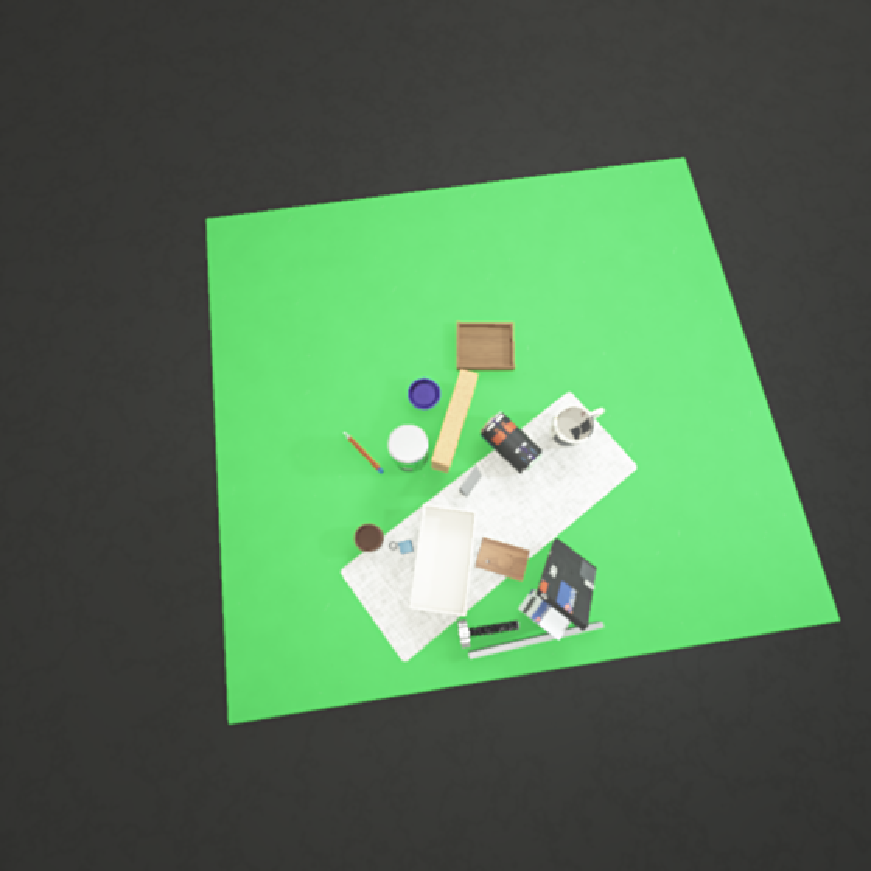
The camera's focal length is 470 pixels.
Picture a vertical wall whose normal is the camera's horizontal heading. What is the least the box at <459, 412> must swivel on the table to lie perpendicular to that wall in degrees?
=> about 17 degrees
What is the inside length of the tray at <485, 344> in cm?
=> about 11 cm
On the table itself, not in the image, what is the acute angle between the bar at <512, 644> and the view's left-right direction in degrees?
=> about 12 degrees
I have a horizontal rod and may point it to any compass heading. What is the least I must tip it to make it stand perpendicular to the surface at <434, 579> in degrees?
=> about 90 degrees
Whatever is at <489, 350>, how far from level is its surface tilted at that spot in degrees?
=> about 0 degrees
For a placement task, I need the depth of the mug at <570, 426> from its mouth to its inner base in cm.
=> about 6 cm
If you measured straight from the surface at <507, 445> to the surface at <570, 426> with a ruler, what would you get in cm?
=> about 16 cm
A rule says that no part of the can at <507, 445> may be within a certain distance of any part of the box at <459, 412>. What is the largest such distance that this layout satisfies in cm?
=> about 4 cm
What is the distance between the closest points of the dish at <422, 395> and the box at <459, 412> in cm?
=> about 3 cm
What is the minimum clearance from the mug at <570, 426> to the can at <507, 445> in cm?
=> about 4 cm
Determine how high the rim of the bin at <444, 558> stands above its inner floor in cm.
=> about 4 cm
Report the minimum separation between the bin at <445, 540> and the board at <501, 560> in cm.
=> about 1 cm
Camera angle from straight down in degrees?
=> about 14 degrees
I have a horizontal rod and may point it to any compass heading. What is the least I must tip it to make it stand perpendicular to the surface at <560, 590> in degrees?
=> about 39 degrees
